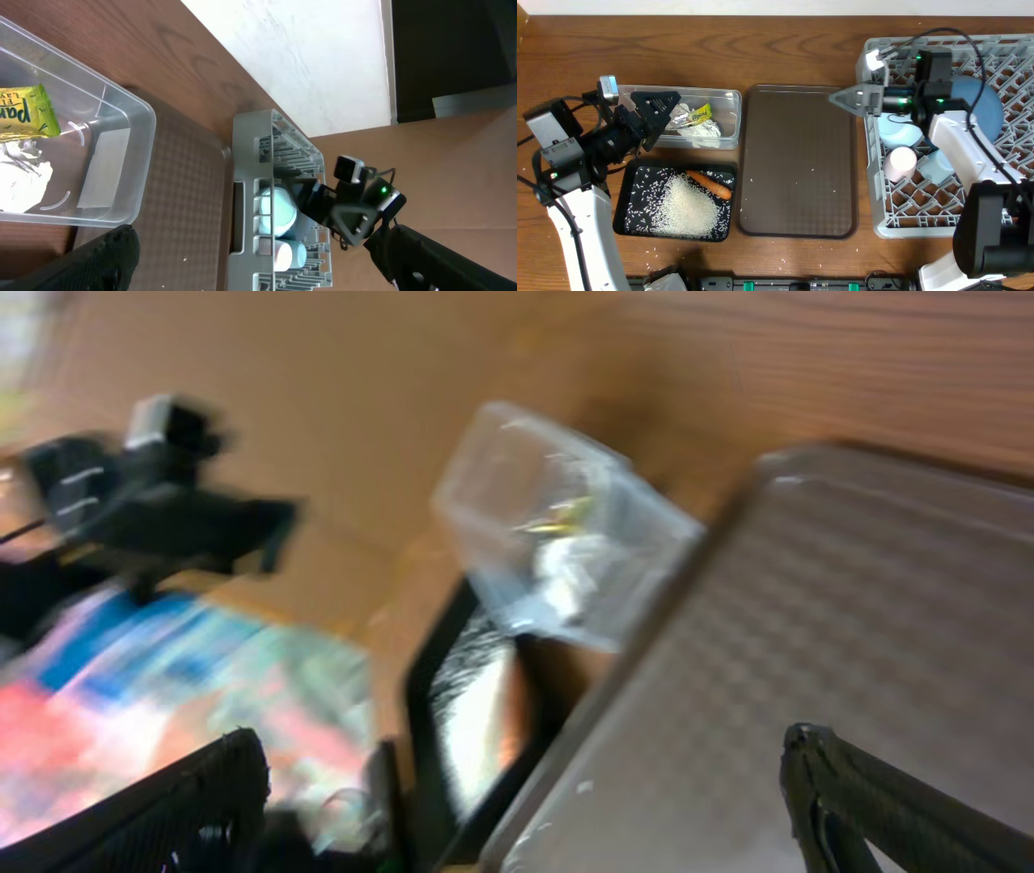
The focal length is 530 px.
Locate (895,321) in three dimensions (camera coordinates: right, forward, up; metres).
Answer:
(0.223, 0.302, 0.149)

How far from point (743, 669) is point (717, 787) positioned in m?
0.066

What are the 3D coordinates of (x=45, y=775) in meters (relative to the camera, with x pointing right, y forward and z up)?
(-0.859, 0.957, -0.361)

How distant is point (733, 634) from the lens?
31.3 centimetres

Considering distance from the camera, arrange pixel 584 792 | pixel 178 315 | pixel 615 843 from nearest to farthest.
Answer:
pixel 615 843, pixel 584 792, pixel 178 315

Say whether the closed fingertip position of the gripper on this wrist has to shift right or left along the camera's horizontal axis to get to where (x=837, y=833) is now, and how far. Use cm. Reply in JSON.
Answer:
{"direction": "right", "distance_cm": 5.2}

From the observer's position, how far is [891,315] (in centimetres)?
30.4

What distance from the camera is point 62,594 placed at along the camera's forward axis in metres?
0.385

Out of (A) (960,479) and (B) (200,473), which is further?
(B) (200,473)

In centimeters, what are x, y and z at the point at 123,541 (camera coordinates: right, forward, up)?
(-26.4, 35.2, 2.6)

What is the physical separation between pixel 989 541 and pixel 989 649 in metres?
0.047

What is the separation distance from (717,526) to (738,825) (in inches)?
7.28

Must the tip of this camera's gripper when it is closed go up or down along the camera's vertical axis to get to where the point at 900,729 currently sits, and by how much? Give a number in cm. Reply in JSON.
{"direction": "down", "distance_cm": 3.0}

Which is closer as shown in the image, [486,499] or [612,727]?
[612,727]

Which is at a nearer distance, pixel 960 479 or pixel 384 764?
pixel 960 479

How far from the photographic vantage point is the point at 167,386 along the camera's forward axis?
0.776 meters

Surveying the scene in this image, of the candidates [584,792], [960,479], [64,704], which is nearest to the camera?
[960,479]

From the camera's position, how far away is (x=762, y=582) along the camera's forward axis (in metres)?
0.310

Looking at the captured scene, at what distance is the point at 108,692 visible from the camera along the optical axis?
93.1 centimetres

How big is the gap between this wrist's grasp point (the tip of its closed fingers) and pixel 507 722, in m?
0.365

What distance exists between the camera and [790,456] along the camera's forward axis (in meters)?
0.327

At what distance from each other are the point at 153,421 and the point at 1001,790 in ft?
1.687

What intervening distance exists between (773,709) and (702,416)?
247mm

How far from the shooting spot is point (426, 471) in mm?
942

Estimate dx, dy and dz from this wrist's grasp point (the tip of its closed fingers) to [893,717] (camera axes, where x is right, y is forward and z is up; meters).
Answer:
(0.167, 0.132, -0.025)

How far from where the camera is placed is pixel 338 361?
83.2 centimetres

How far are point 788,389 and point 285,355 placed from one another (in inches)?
29.08
